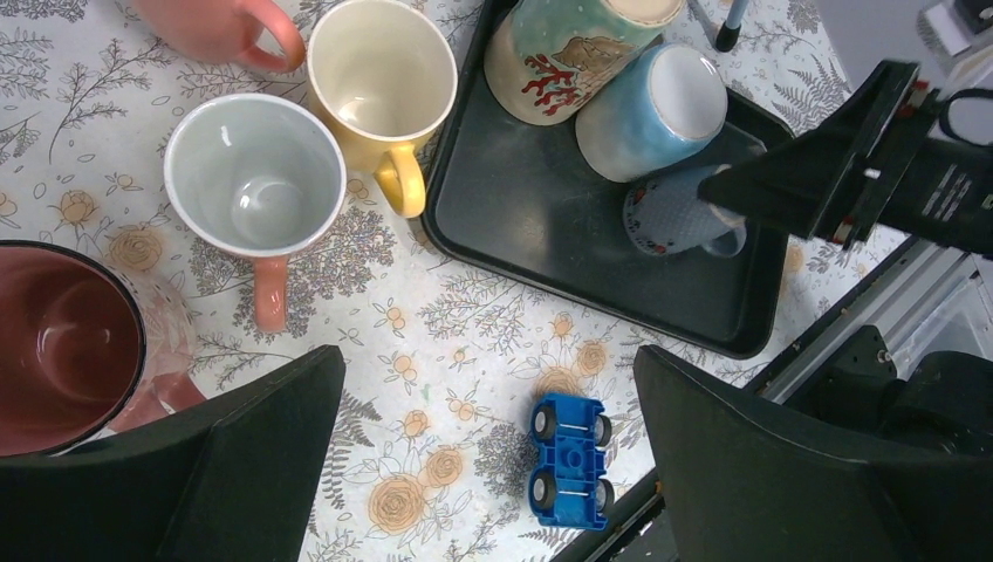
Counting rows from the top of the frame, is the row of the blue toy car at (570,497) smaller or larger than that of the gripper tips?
Larger.
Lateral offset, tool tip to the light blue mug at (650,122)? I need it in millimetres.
110 millimetres to the right.
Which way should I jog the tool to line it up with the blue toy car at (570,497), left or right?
Right.
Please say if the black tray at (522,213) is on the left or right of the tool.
Right.
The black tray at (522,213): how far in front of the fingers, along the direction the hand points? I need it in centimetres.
22.4 centimetres.
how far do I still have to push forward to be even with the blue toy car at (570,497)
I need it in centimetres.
3.7 centimetres.
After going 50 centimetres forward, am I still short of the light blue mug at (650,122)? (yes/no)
No.
